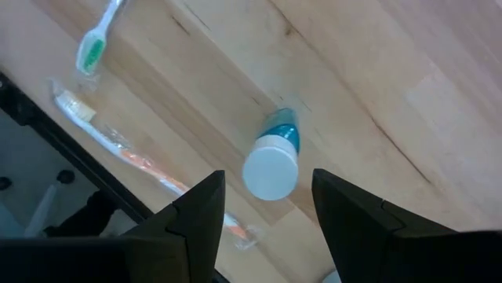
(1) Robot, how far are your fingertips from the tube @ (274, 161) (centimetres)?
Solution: 1.5 centimetres
